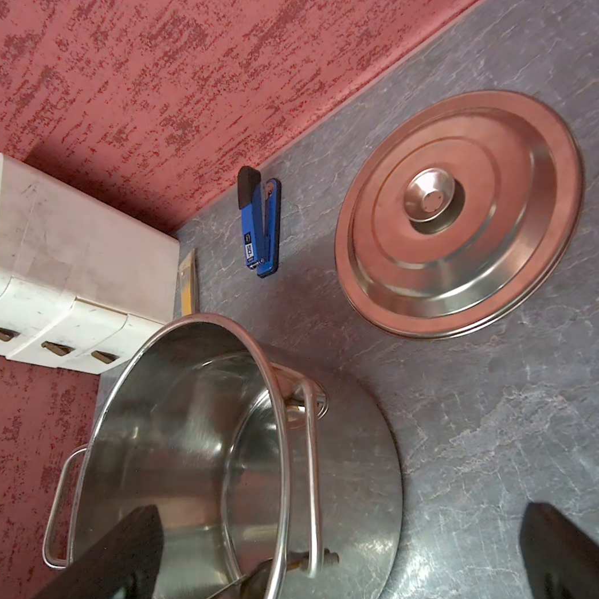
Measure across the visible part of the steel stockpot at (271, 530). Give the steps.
True span ≈ 29.5 cm
Endpoints: (89, 440), (383, 585)
Span in pixels = √((383 − 89)² + (585 − 440)²) = 328 px
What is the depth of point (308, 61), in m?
0.540
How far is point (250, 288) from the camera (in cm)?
57.3
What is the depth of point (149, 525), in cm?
9.2
